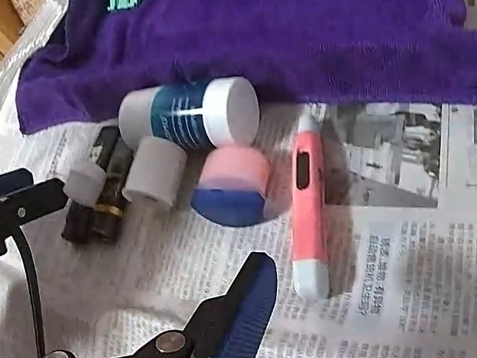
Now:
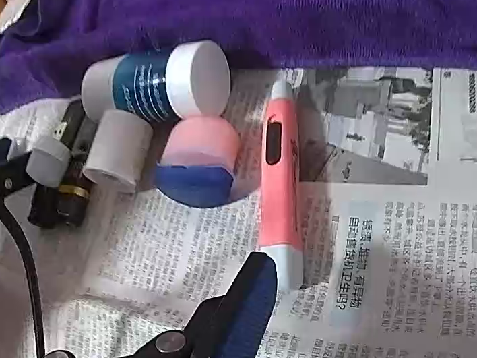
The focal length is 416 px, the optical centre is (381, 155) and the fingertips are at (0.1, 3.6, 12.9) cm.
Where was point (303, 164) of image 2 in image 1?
[328, 189]
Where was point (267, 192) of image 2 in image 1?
[298, 214]
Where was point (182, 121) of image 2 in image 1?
[217, 149]
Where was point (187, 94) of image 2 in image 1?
[223, 125]
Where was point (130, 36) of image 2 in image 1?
[164, 68]
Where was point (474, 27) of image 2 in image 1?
out of view
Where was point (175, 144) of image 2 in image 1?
[211, 170]
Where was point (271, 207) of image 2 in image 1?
[301, 226]
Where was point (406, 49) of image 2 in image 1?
[418, 88]
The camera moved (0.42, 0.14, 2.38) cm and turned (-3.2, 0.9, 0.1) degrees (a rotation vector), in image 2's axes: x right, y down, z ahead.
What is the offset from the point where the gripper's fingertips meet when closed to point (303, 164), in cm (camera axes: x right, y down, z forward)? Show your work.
Same point in image 1: (328, 189)
Lens distortion: small
Corrected for the turn = (328, 189) rotated by (3.2, -0.9, -0.1) degrees = (322, 166)
Parallax in x = 322 - 303 = 19 px
Pixels from centre = 322 - 381 = -59 px
Depth = (focal length × move right - pixels from centre × move ahead) / parallax = (416 × 0.42 - (-59) × 2.38) / 19 = (174.72 - (-140.42)) / 19 = 315.14 / 19 = 16.6 cm
Right of the camera = (x - centre x) × depth / focal length = (303 - 381) × 16.6 / 416 = -3.1 cm
Down from the camera = (y - centre y) × depth / focal length = (164 - 155) × 16.6 / 416 = 0.4 cm
From the fingertips = (right, down, depth) - fingertips = (-3.1, 0.4, 16.6) - (0.1, 3.6, 12.9) = (-3.2, -3.2, 3.7) cm
Would the fingertips close on that exact spot? no
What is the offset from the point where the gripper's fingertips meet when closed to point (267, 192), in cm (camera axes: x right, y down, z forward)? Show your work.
Same point in image 1: (298, 214)
Lens distortion: small
Corrected for the turn = (298, 214) rotated by (3.2, -0.9, -0.1) degrees = (292, 191)
Parallax in x = 292 - 267 = 25 px
Pixels from centre = 292 - 381 = -89 px
Depth = (focal length × move right - pixels from centre × move ahead) / parallax = (416 × 0.42 - (-89) × 2.38) / 25 = (174.72 - (-211.82)) / 25 = 386.54 / 25 = 15.5 cm
Right of the camera ≈ -4.4 cm
Down from the camera ≈ 1.4 cm
From the fingertips = (right, down, depth) - fingertips = (-4.4, 1.4, 15.5) - (0.1, 3.6, 12.9) = (-4.5, -2.2, 2.6) cm
Would the fingertips close on that exact spot? no
